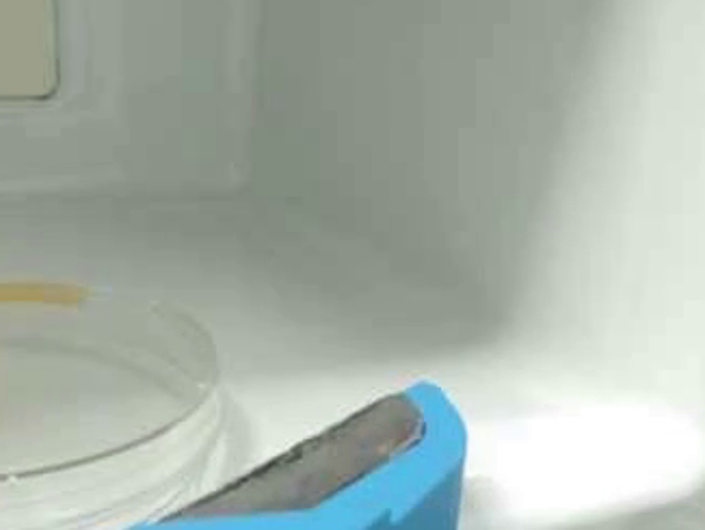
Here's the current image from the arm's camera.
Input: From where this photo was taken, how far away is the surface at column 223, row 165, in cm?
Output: 42.6
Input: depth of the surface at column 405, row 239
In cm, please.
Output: 32.2
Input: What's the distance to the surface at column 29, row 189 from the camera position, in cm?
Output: 40.0
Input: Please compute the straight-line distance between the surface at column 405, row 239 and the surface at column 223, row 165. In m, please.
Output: 0.132
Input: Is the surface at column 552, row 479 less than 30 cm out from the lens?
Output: yep
